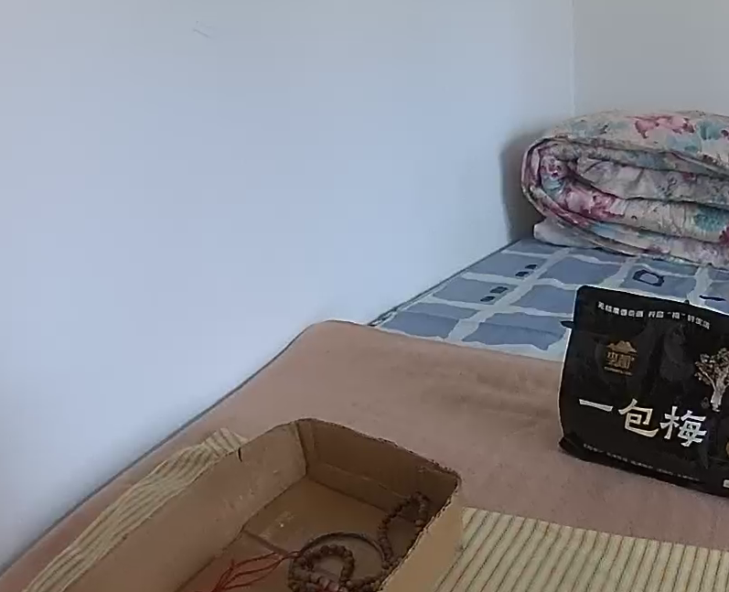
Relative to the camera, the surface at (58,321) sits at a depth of 49 centimeters.
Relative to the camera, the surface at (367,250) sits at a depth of 87 centimeters.
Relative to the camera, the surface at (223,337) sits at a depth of 67 centimeters.
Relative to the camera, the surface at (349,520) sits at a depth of 41 centimeters.
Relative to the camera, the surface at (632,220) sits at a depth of 109 centimeters.
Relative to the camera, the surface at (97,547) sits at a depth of 43 centimeters.
